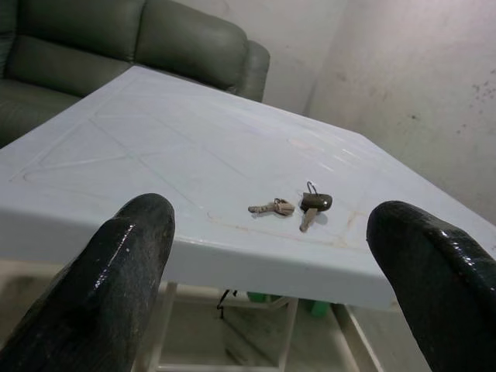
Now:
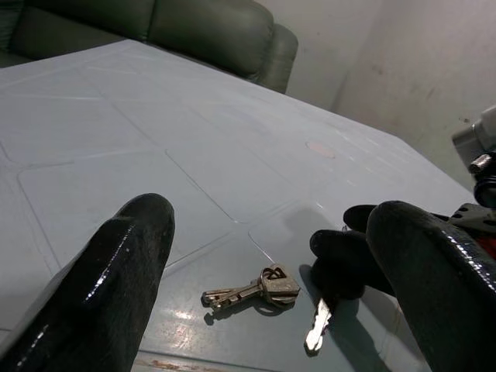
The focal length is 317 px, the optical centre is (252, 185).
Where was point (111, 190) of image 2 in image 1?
[184, 166]
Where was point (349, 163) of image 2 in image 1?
[320, 152]
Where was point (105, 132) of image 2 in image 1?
[163, 136]
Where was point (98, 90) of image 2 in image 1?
[141, 109]
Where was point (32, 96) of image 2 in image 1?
[110, 116]
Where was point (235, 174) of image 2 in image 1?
[246, 159]
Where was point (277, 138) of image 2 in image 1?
[266, 137]
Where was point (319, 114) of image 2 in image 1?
[294, 118]
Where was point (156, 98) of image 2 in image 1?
[178, 113]
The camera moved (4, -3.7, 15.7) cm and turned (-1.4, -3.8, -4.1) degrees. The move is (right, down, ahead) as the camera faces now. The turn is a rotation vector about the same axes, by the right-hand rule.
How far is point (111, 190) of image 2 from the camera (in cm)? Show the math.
In image 1: (184, 166)
Lens distortion: small
With the camera's turn undone = (184, 166) rotated by (1.4, 3.8, 4.1) degrees = (207, 154)
Parallax in x = 207 - 111 = 96 px
Pixels from centre = 207 - 252 = -45 px
Depth = (focal length * move right - pixels from centre * move ahead) / parallax = (317 * 4 - (-45) * 15.7) / 96 = (1268 - (-706.5)) / 96 = 1974.5 / 96 = 20.6 cm
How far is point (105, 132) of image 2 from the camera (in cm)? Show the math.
In image 1: (163, 136)
Lens distortion: small
With the camera's turn undone = (163, 136) rotated by (1.4, 3.8, 4.1) degrees = (189, 123)
Parallax in x = 189 - 105 = 84 px
Pixels from centre = 189 - 252 = -63 px
Depth = (focal length * move right - pixels from centre * move ahead) / parallax = (317 * 4 - (-63) * 15.7) / 84 = (1268 - (-989.1)) / 84 = 2257.1 / 84 = 26.9 cm
